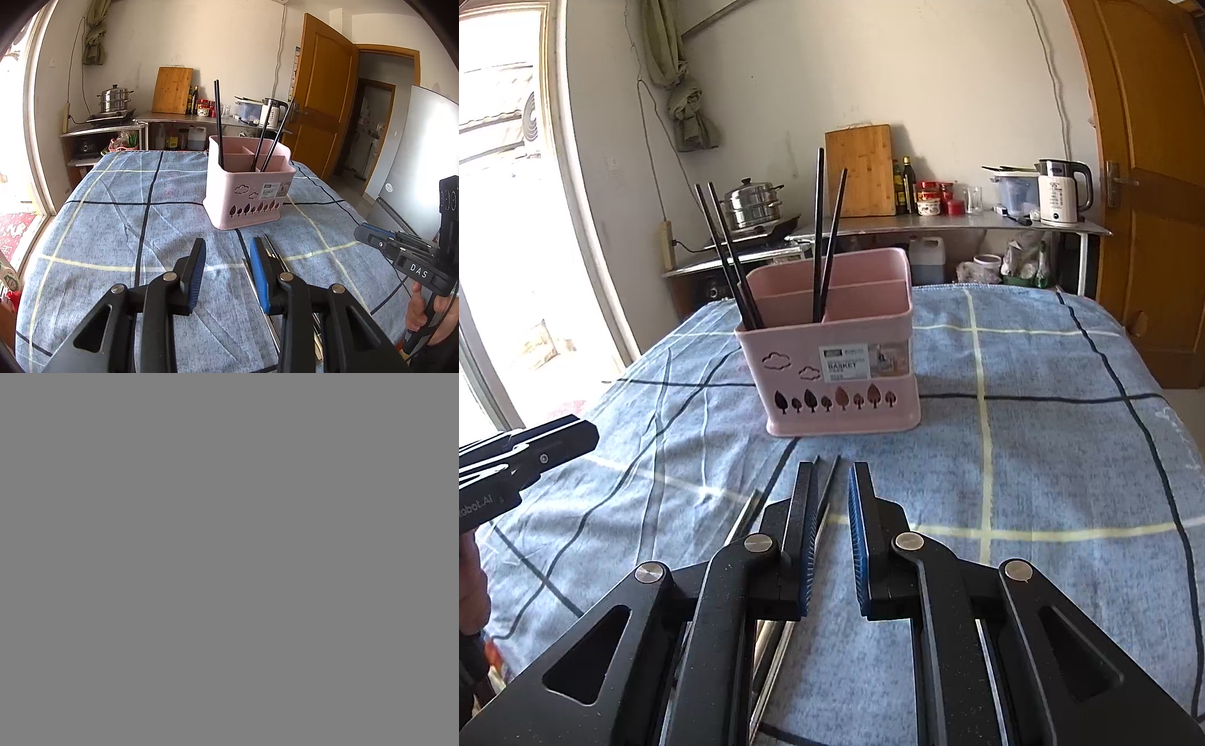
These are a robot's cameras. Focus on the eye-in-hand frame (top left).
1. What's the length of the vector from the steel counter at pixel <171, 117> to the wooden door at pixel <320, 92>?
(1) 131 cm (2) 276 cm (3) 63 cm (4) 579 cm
1
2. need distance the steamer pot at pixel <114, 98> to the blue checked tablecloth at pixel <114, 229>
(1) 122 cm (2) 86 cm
1
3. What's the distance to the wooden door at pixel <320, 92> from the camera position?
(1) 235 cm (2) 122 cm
2
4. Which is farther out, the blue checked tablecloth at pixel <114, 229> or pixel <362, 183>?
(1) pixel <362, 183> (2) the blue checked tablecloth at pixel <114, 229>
1
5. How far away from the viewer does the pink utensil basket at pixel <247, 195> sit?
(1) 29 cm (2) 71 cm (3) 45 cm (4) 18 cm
1
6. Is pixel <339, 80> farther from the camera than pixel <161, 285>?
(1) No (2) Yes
2
